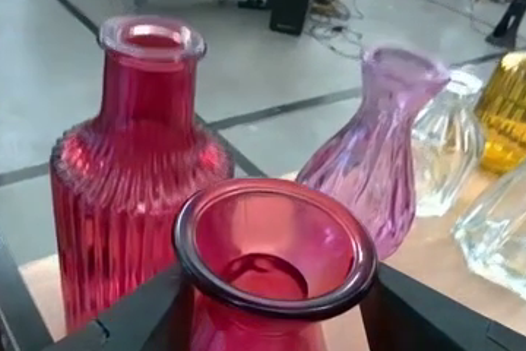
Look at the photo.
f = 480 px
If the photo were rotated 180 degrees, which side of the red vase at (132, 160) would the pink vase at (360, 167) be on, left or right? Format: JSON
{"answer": "left"}

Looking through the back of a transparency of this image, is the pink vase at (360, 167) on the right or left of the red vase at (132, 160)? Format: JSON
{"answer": "left"}

